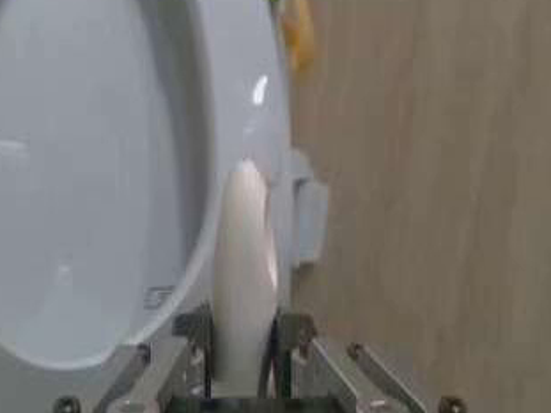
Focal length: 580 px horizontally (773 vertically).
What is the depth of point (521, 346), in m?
0.634
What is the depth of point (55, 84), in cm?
46.6
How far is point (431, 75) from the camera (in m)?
0.755
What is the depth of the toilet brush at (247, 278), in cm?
17.6
